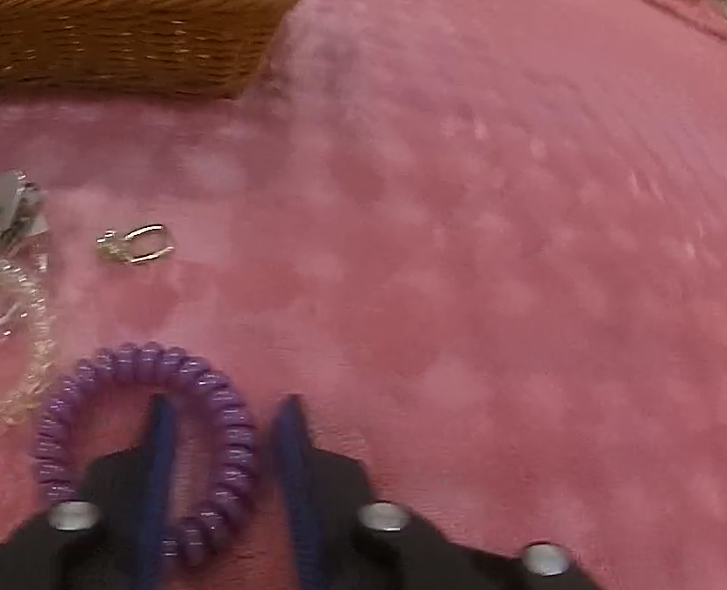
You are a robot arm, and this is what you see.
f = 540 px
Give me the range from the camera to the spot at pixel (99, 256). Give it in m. 0.146 m.
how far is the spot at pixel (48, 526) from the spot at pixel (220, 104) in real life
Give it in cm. 18.7 cm.
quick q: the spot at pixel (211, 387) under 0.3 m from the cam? Yes.
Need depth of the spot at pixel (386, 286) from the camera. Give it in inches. 6.6 in.
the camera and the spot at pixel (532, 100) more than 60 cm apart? No.
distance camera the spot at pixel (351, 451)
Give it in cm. 12.9 cm.
